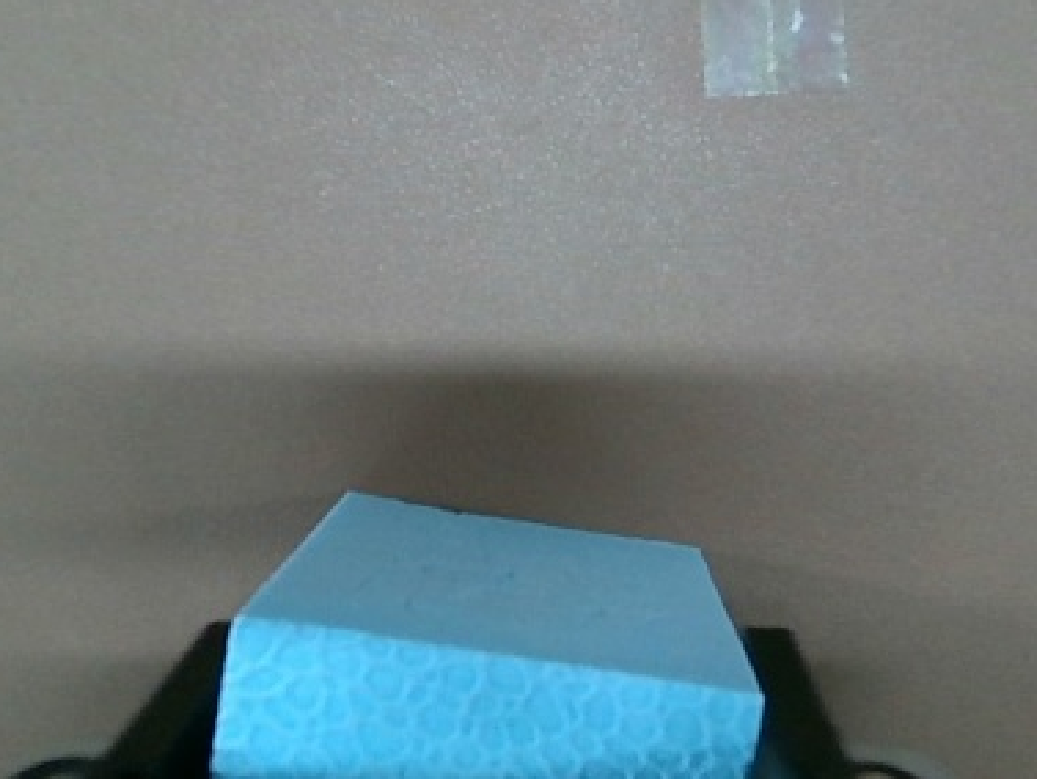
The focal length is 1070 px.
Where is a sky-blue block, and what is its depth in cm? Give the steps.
Location: (482, 714)
Edge pixels: (220, 697), (754, 746)
Size in pixels = √((754 − 220)² + (746 − 697)²) = 536 px
Actual size ≈ 6.0 cm
Distance from the camera = focal length × actual size / size in pixels = 1070 × 6.0 / 536 = 12.0 cm
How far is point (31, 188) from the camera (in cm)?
17.3
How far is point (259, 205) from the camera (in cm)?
17.3
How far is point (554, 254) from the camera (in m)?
0.173
